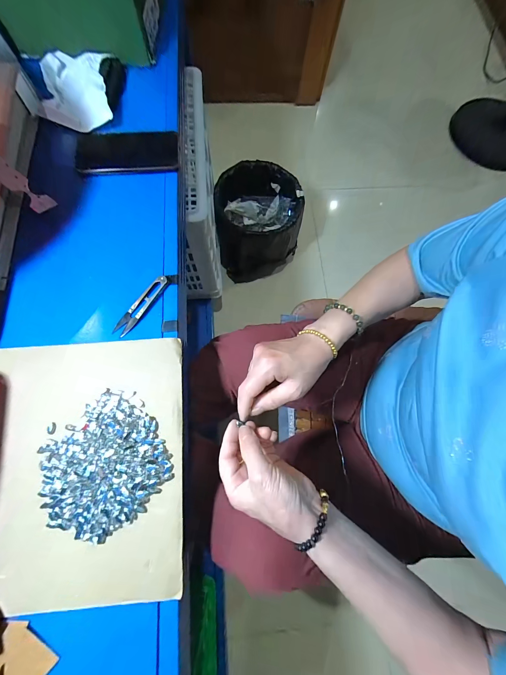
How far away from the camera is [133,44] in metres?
0.471

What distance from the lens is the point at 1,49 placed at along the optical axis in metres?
0.459

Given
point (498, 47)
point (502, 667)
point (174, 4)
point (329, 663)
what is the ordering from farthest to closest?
point (498, 47) → point (329, 663) → point (174, 4) → point (502, 667)

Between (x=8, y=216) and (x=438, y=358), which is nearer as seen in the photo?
(x=438, y=358)

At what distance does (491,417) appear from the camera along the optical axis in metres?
0.204

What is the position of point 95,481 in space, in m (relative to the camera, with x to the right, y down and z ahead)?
(-0.178, 0.162, 0.298)

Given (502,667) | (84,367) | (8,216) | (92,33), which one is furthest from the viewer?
(92,33)

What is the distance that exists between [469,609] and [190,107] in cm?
115.5

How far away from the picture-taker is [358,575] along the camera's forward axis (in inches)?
8.71

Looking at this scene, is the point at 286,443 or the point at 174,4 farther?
the point at 174,4

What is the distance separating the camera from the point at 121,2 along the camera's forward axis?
414mm

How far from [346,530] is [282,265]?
96.4 centimetres

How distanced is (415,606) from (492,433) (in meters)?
0.158

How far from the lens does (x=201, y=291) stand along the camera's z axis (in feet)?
2.963

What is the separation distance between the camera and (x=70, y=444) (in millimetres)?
313

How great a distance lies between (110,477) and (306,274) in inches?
53.60

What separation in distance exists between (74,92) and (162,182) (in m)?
0.237

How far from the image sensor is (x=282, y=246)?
3.200ft

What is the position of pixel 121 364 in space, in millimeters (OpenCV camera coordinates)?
(-172, 36, 346)

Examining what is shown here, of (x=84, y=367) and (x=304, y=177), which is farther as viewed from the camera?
(x=304, y=177)

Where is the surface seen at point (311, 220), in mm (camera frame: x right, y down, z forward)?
(279, -553, 1248)

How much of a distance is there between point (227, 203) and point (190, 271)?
28.8 cm

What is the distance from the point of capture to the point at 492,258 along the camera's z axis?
22.3 centimetres
